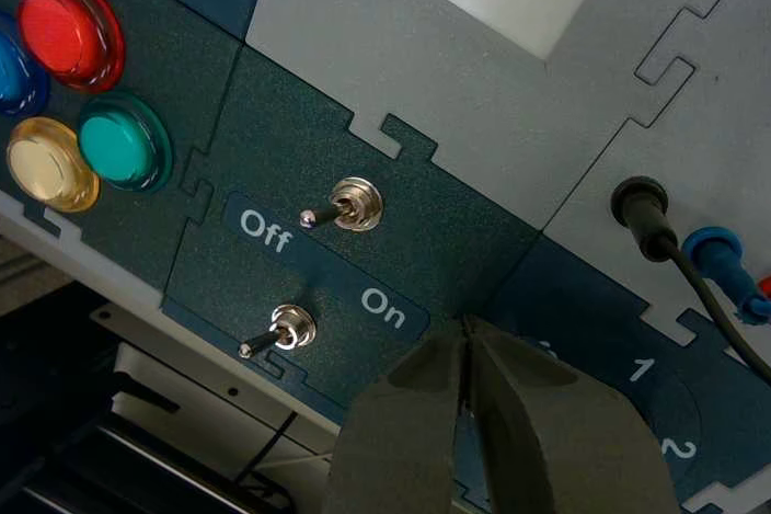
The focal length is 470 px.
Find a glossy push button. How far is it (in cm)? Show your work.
Position in the image: (71, 38)
Edge pixels: (22, 41), (125, 41)
Span in the image = 125 - 22 = 103 px
True span ≈ 2.9 cm
Distance = focal length · true span / span in the image = 470 · 2.9 / 103 = 13.2 cm
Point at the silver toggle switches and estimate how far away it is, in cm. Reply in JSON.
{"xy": [356, 203], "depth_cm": 13.4}
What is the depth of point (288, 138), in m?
0.138
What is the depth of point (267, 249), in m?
0.155
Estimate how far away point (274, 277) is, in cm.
15.8
